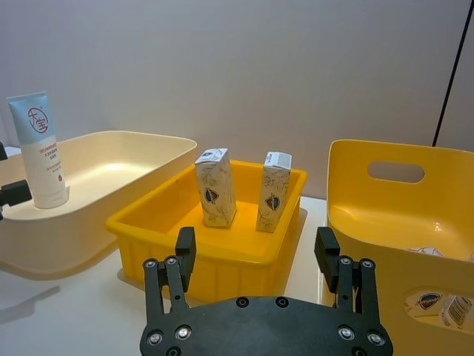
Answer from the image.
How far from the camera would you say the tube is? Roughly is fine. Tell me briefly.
Its depth is about 42 cm.
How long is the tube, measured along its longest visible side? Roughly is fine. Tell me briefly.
18 cm end to end.
